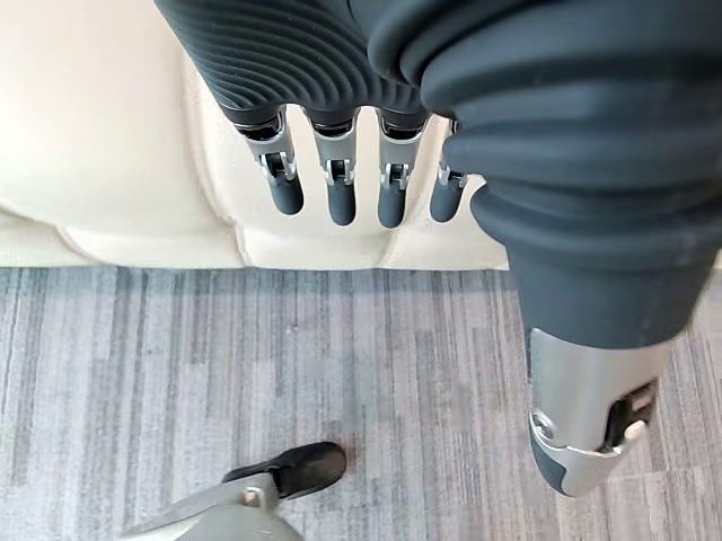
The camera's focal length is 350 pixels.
How much distance separates the camera from pixel <262, 312> (mm)?
625 millimeters.
How much distance separates the camera from pixel <175, 201> (mm)?
338 millimeters.
How much distance separates the camera from pixel <327, 231> (mm)?
436 millimeters.
How much distance separates the camera from pixel <367, 139> (mm)?
296 millimeters.
How much distance separates the camera from pixel <498, 432> (mm)?
637 millimeters.
How much distance separates the camera from pixel <78, 524> (mm)?
524 millimeters.
Give the depth of pixel <109, 204> relative to the camera. Use mm.
338 millimeters.
